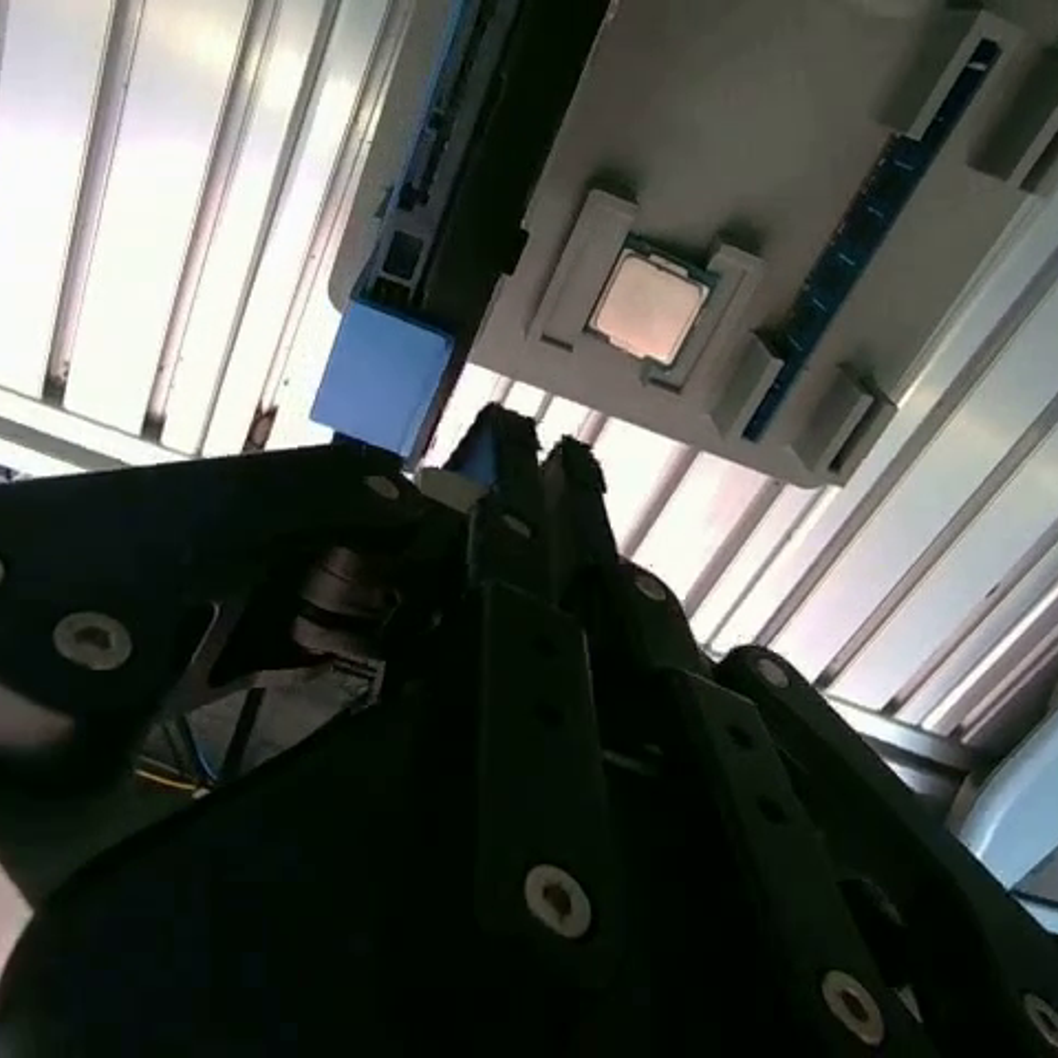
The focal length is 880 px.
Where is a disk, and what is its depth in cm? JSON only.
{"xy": [382, 371], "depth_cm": 16.5}
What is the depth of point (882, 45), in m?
0.264
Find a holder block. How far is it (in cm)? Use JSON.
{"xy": [761, 113], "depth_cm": 27.5}
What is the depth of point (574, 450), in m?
0.155
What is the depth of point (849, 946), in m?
0.072
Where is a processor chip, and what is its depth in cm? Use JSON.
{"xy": [651, 305], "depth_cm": 30.0}
